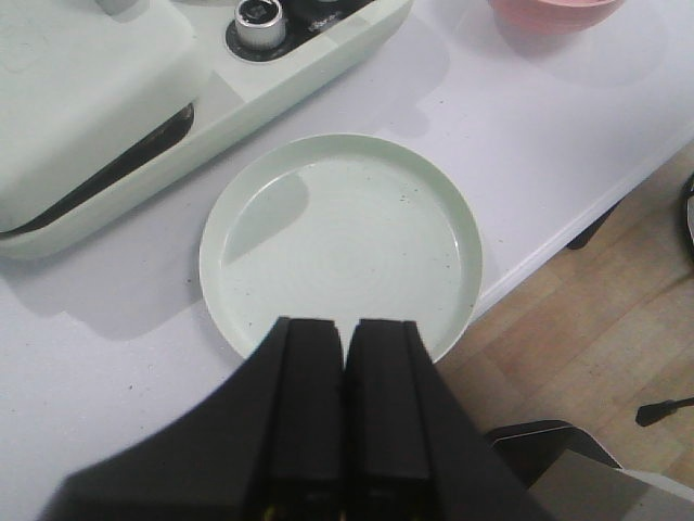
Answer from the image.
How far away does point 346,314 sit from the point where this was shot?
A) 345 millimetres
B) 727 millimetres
A)
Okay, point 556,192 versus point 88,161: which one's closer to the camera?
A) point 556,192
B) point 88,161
B)
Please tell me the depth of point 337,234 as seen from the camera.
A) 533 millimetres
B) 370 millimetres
B)
